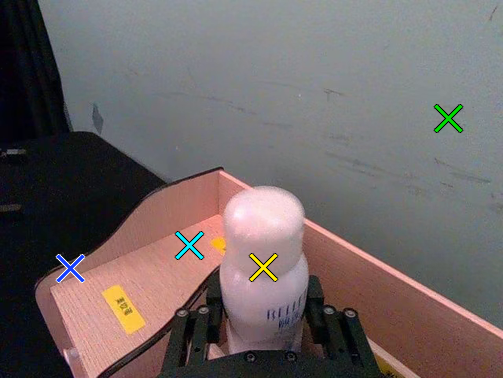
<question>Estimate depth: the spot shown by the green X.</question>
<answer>Approximately 229mm</answer>
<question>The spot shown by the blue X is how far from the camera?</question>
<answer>Approximately 255mm</answer>
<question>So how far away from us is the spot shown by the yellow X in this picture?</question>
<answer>Approximately 118mm</answer>
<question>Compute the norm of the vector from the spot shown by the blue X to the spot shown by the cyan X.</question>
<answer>Approximately 101mm</answer>
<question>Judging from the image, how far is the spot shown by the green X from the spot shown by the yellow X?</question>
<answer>Approximately 199mm</answer>
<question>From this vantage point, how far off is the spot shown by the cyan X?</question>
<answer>Approximately 300mm</answer>
